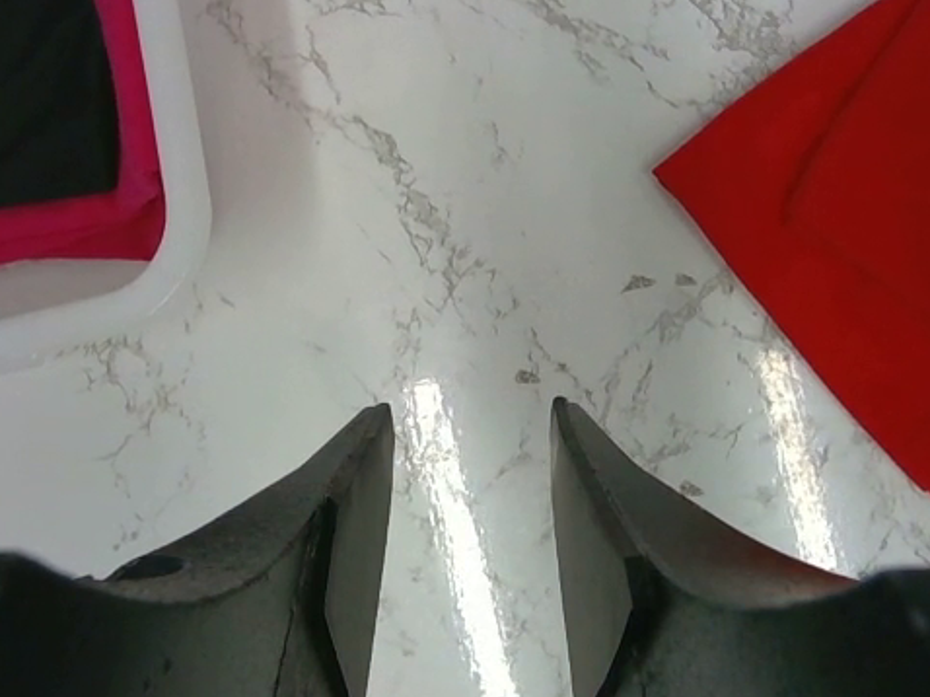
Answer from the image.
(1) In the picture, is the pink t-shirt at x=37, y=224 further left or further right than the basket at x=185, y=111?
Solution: left
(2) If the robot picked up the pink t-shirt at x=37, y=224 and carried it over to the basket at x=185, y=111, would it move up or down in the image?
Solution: up
